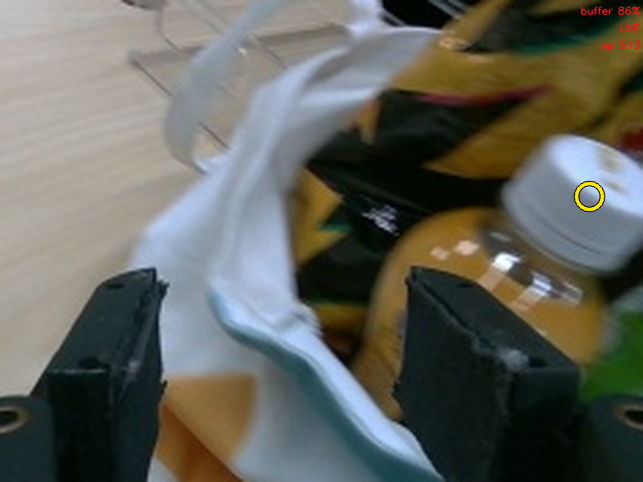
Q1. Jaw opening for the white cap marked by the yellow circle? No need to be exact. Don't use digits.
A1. thirty-one millimetres

